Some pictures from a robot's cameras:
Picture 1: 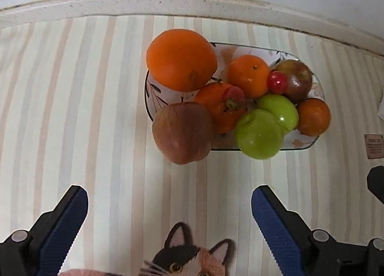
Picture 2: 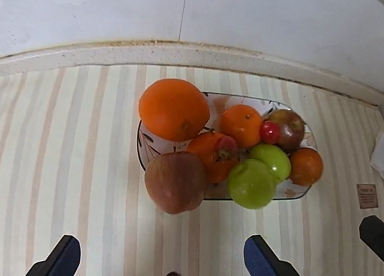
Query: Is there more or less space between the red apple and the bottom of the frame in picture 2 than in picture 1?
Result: less
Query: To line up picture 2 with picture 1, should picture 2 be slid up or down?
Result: up
